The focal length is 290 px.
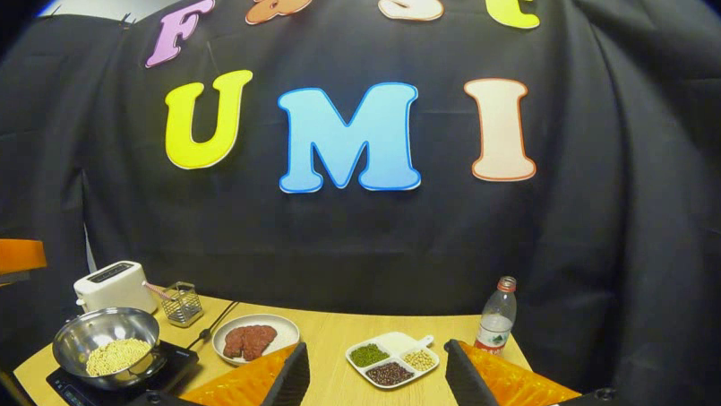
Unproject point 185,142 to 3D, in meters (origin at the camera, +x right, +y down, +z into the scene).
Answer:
(-0.525, -0.215, 0.732)

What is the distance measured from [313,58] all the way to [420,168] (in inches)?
17.43

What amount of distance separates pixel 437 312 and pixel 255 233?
557mm

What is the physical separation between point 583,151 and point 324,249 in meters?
0.75

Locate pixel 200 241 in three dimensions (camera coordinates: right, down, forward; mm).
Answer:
(-495, 123, 778)

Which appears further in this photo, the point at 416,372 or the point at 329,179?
the point at 329,179

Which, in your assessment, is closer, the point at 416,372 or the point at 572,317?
the point at 416,372

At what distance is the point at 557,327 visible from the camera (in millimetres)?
601

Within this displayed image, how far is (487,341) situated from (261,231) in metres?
0.63

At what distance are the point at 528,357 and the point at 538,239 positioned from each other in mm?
411

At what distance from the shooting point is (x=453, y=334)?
56.9cm

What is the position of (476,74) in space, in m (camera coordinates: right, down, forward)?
(0.288, -0.382, 0.630)

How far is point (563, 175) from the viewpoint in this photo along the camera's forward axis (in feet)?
1.97

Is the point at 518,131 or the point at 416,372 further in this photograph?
the point at 518,131

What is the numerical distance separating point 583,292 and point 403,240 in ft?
1.80

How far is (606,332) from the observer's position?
20.56 inches

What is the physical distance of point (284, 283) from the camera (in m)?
0.76

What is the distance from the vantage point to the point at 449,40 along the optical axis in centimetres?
62.8

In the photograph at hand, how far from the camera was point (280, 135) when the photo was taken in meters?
0.71

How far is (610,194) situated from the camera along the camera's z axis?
0.55 metres

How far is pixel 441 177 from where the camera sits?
674 mm
